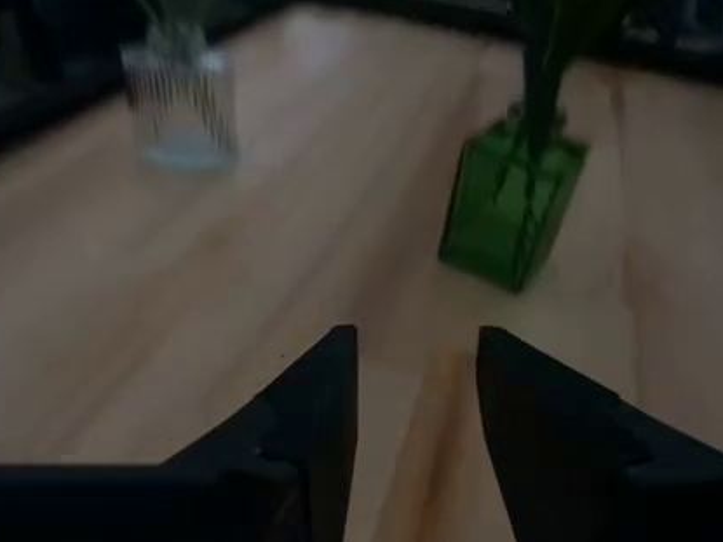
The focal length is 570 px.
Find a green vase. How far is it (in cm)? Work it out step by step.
Location: (513, 192)
Edge pixels: (478, 274), (525, 152)
Size in pixels = √((525 − 478)² + (274 − 152)²) = 131 px
Actual size ≈ 7.1 cm
Distance = focal length × actual size ÷ size in pixels = 570 × 7.1 ÷ 131 = 30.9 cm
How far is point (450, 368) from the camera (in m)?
0.257
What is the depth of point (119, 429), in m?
0.215
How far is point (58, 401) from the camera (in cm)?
22.2
